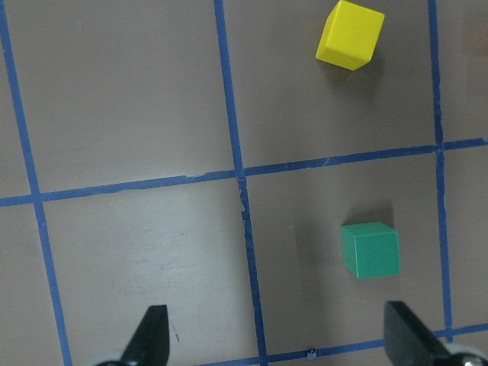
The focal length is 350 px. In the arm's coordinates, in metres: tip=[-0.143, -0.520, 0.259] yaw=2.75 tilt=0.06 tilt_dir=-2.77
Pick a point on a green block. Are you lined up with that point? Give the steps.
Green block: at (370, 244)
Spot straight below the gripper: (247, 216)
Gap right in the picture ≈ 0.132 m
Gap up in the picture ≈ -0.026 m
Picture right, in the arm's axes = (cos(yaw), sin(yaw)) = (cos(2.75), sin(2.75)) = (-0.924, 0.382)
Picture up, in the arm's axes = (-sin(yaw), cos(yaw)) = (-0.382, -0.924)
Move = gap right * picture right + gap up * picture up = 0.132 * (-0.924, 0.382) + (-0.026) * (-0.382, -0.924) = (-0.112, 0.074) m
Goal = tip + move = (-0.143, -0.520) + (-0.112, 0.074) = (-0.255, -0.446) m
Distance to move = sqrt((-0.112)^2 + 0.074^2) = 0.134 m
Lined up (within 0.02 m)? 0.134 >= 0.02, so no
